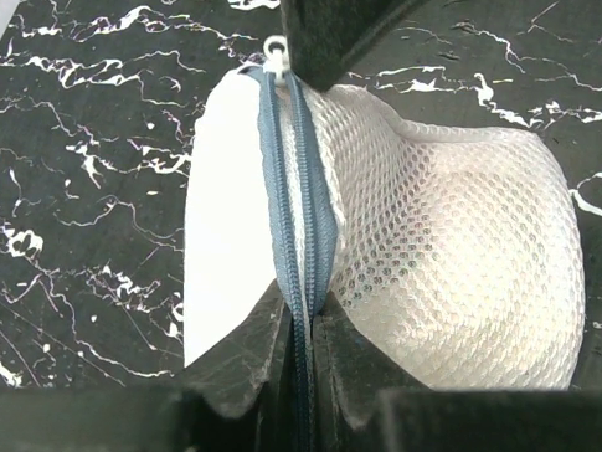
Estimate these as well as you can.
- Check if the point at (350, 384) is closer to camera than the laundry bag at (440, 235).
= Yes.
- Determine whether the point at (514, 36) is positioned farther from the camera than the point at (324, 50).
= Yes.
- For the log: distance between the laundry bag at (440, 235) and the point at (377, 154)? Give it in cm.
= 2.9
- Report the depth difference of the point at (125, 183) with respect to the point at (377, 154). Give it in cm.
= 26.8
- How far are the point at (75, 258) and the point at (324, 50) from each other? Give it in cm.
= 34.6
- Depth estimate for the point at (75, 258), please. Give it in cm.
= 42.2
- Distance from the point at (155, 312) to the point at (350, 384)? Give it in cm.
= 31.8
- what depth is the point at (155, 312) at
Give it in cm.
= 37.4
